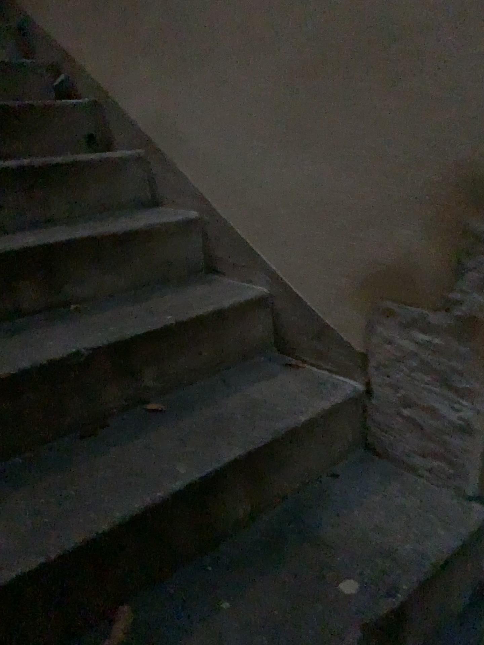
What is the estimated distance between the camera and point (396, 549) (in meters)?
1.01

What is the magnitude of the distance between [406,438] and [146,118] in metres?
1.29

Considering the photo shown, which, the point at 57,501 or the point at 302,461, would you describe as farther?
the point at 302,461

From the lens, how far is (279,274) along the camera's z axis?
1.41 metres

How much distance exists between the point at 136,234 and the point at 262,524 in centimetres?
87

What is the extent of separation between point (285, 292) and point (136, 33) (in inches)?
38.9

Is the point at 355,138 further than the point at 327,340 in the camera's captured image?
No

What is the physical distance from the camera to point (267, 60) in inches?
49.8

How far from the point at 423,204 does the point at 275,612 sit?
31.0 inches

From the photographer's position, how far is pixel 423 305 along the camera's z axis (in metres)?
1.10

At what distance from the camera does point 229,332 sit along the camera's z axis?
1408 mm

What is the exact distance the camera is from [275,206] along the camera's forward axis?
53.5 inches

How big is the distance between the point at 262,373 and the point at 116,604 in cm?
64

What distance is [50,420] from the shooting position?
1.12 m

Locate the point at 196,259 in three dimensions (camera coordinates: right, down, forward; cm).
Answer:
(-14, -17, 165)

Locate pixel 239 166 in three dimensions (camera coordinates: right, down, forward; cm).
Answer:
(0, -40, 143)

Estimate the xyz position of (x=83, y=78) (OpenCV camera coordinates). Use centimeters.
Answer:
(-62, -94, 210)

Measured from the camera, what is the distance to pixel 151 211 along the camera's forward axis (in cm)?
166

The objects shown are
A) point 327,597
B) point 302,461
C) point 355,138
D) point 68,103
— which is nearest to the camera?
point 327,597

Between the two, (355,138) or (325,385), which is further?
(325,385)

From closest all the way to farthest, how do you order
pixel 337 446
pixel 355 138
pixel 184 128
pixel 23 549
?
pixel 23 549, pixel 355 138, pixel 337 446, pixel 184 128

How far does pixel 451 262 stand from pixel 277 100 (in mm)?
570

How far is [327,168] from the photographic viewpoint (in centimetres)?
119
